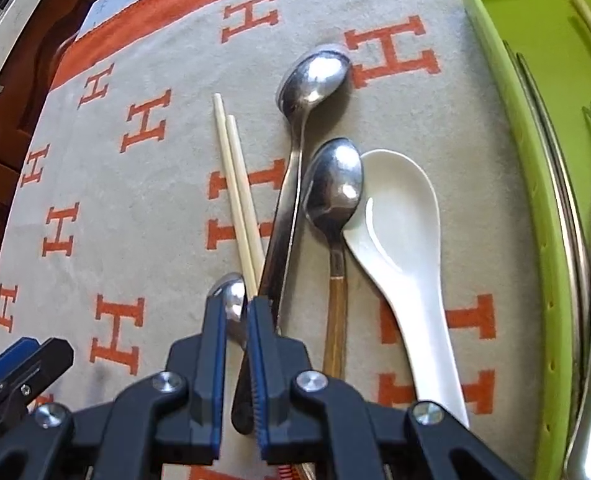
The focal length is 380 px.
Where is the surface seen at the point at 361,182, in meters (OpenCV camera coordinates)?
(0.027, -0.023, 0.154)

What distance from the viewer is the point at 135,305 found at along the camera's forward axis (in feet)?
0.670

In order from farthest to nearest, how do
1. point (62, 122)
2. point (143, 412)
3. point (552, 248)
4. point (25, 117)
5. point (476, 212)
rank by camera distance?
point (25, 117) → point (62, 122) → point (476, 212) → point (552, 248) → point (143, 412)

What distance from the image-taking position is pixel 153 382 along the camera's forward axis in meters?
0.078

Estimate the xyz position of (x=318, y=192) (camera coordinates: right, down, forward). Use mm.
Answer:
(10, -20, 161)

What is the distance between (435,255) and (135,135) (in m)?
0.220

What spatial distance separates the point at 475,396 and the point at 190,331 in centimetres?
13.6

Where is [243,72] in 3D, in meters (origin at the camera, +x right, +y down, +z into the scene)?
(-0.030, -0.105, 0.221)

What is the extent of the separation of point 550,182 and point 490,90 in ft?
0.274

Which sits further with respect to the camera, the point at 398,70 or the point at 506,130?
the point at 398,70

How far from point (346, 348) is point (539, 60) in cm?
16.0

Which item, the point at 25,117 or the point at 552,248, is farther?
the point at 25,117

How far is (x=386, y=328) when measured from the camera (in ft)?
0.481

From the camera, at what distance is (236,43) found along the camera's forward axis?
0.762 feet

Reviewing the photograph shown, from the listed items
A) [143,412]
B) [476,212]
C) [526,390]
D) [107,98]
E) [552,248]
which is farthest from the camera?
[107,98]

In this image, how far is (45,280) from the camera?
0.252 m

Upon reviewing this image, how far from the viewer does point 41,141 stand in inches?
12.98

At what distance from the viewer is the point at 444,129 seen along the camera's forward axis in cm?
15.8

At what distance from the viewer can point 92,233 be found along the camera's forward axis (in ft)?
0.789

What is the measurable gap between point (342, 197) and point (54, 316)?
0.733 feet

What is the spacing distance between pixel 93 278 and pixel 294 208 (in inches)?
5.86

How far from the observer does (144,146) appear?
24.2cm

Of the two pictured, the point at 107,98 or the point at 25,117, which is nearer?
the point at 107,98
